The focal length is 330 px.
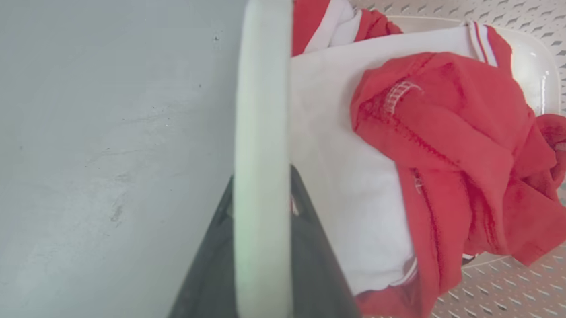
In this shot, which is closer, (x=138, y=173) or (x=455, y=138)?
(x=455, y=138)

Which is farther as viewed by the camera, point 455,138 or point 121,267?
point 121,267

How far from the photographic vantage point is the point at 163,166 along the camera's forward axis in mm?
363

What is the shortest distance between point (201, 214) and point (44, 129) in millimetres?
192

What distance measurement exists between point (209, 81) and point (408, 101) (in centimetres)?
25.3

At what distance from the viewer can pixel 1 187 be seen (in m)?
0.341

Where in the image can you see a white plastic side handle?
(262, 89)

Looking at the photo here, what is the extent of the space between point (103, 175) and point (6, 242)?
0.133 meters

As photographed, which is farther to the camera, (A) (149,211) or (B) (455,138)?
(A) (149,211)

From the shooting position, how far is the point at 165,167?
36.4 centimetres

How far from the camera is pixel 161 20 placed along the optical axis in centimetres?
35.4

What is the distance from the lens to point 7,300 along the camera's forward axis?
35.9 centimetres

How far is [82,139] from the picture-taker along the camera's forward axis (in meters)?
0.348

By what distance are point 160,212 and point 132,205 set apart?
0.103 feet

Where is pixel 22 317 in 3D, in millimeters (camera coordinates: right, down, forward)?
(-301, 184, 365)

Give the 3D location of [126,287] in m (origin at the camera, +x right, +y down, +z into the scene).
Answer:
(-0.181, 0.149, 0.377)

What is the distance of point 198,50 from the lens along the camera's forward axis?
14.26 inches

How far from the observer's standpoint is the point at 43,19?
0.337 meters
